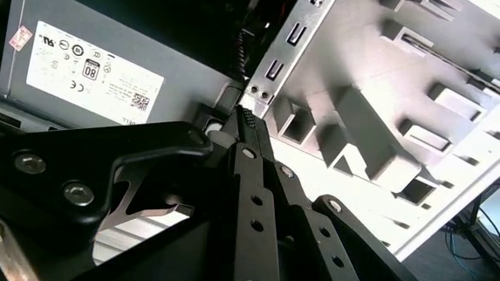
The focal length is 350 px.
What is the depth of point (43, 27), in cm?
19.6
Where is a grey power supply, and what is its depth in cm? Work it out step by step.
Position in the image: (103, 52)
Endpoints: (6, 41), (232, 63)
Size in the image = √((232 - 6)² + (63 - 41)²) = 227 px
Physical size ≈ 13.8 cm
Depth = focal length · physical size / size in the image = 350 · 13.8 / 227 = 21.3 cm
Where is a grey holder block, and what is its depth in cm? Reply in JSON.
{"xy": [433, 0], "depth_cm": 30.2}
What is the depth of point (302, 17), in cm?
17.5
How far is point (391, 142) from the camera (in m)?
0.264
